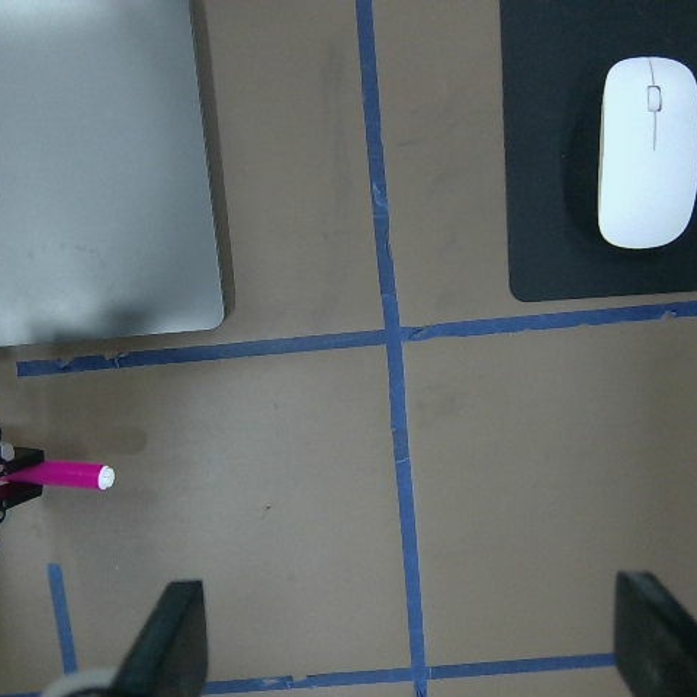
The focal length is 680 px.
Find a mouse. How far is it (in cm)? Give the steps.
Pixel: (651, 105)
Edge pixels: (649, 57), (649, 249)
Size in pixels = 249 - 57 = 192 px
Actual size ≈ 11.2 cm
Depth = focal length × actual size / size in pixels = 680 × 11.2 / 192 = 39.7 cm
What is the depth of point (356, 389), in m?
0.445
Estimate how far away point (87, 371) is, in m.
0.448
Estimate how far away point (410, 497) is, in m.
0.456
